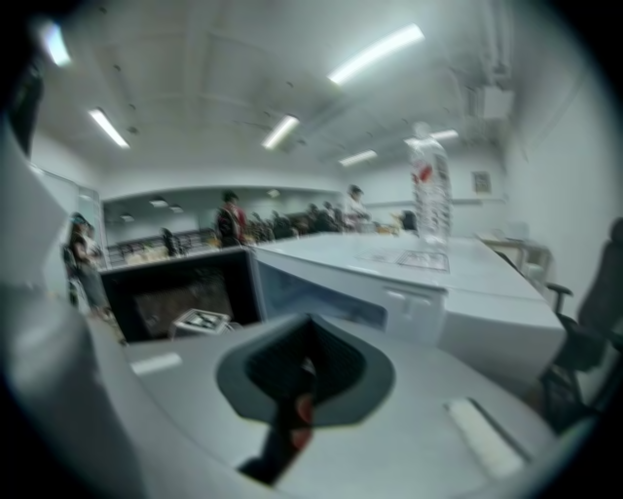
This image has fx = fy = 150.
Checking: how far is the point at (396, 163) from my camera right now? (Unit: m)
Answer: 4.33
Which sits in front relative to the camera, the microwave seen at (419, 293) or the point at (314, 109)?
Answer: microwave seen at (419, 293)
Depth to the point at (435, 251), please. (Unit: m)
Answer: 0.17
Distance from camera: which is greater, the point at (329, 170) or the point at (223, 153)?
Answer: point at (329, 170)
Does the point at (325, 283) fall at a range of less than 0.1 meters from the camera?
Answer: No
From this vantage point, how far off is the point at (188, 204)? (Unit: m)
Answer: 3.63
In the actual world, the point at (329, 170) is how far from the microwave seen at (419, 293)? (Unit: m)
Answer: 6.11
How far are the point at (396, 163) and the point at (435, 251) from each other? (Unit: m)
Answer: 5.76
